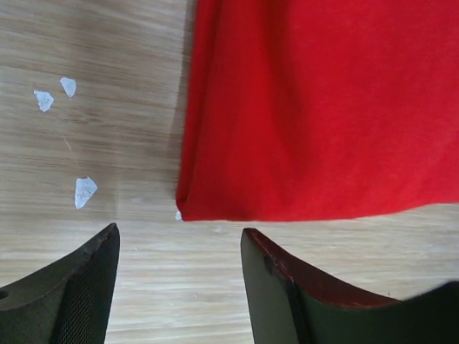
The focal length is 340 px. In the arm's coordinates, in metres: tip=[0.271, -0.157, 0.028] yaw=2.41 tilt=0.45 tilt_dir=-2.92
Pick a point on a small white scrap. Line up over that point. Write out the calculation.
Small white scrap: at (86, 186)
Spot straight below the gripper: (172, 212)
Error right in the picture ≈ -0.038 m
Error up in the picture ≈ 0.020 m
Picture right, in the arm's axes = (cos(yaw), sin(yaw)) = (cos(2.41), sin(2.41)) = (-0.744, 0.668)
Picture up, in the arm's axes = (-sin(yaw), cos(yaw)) = (-0.668, -0.744)
Move = error right × picture right + error up × picture up = -0.038 × (-0.744, 0.668) + 0.020 × (-0.668, -0.744) = (0.015, -0.040) m
Target = tip + move = (0.271, -0.157) + (0.015, -0.040) = (0.286, -0.197) m
Distance to move = √(0.015² + (-0.040)²) = 0.043 m
Lined up already (within 0.02 m)? 0.043 ≥ 0.02, so no
